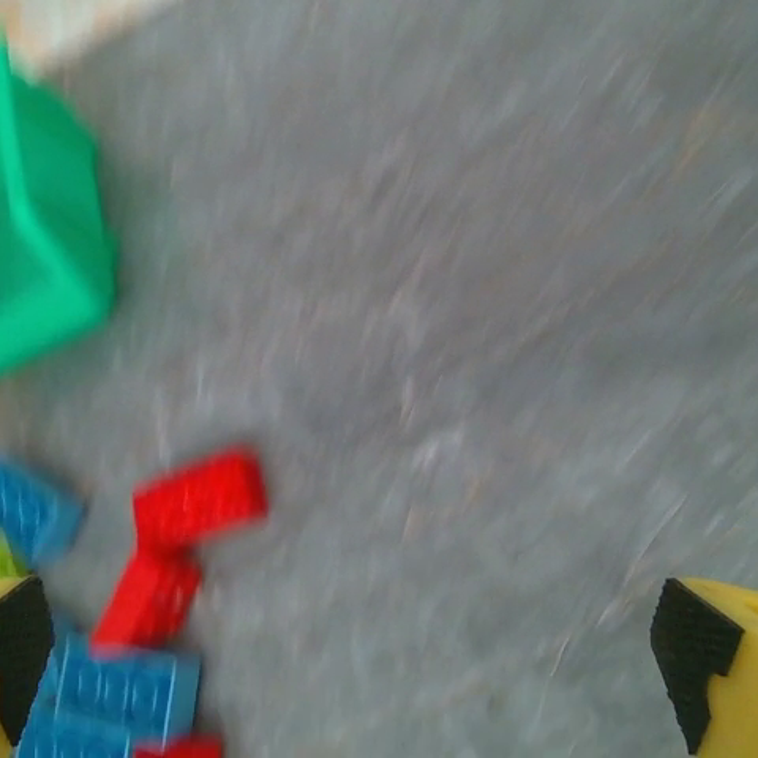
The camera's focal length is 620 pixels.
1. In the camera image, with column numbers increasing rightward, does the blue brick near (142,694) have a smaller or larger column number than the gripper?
smaller
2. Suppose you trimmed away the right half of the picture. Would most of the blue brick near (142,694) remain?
yes
